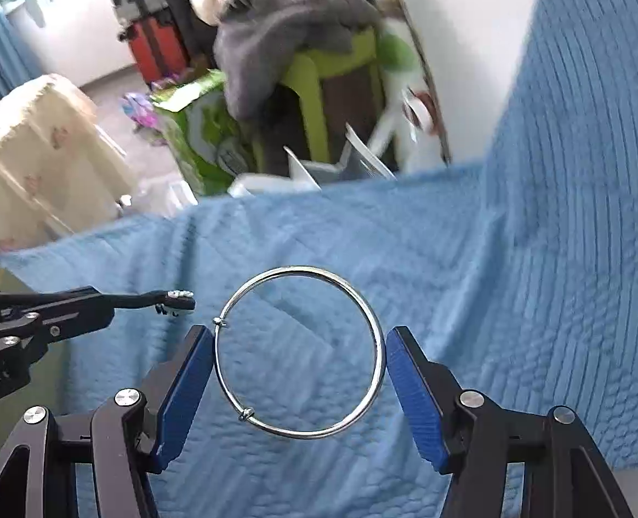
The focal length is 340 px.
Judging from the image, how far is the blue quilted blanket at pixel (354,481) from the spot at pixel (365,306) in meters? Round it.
0.15
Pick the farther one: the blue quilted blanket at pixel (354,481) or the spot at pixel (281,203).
spot at pixel (281,203)
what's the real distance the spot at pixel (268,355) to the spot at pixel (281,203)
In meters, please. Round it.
0.16
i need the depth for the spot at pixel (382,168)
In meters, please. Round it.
0.54
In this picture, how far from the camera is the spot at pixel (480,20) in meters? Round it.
0.37
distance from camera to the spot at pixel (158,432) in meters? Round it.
0.07
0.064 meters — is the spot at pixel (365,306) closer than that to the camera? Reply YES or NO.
NO.
